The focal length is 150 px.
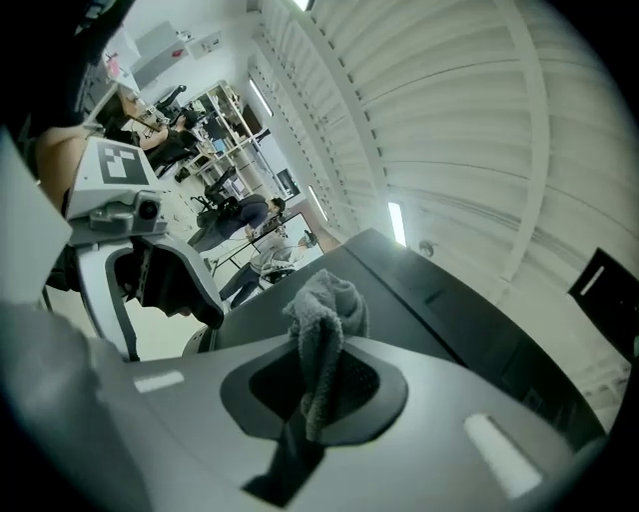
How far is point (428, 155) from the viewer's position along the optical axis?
1098 millimetres

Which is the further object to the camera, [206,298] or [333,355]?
[206,298]

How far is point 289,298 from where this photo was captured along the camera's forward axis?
1.154 ft

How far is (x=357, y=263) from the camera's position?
348mm

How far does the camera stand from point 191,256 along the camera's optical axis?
121 millimetres

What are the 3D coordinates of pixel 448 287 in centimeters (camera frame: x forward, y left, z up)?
(21.8, -23.1, -6.0)

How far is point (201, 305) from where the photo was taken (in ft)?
0.350

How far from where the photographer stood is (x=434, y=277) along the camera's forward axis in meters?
0.247

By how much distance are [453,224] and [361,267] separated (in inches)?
64.61

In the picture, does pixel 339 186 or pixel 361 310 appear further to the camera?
pixel 339 186

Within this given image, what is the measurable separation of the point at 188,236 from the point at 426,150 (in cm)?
373.4

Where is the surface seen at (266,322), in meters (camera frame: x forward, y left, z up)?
(0.323, 0.126, -0.160)

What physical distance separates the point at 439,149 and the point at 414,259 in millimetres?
1419

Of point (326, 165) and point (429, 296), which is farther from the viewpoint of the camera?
point (326, 165)

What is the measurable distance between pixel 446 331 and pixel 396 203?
1478mm

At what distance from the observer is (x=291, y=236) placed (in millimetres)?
2310

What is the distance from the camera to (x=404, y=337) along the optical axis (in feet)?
0.605
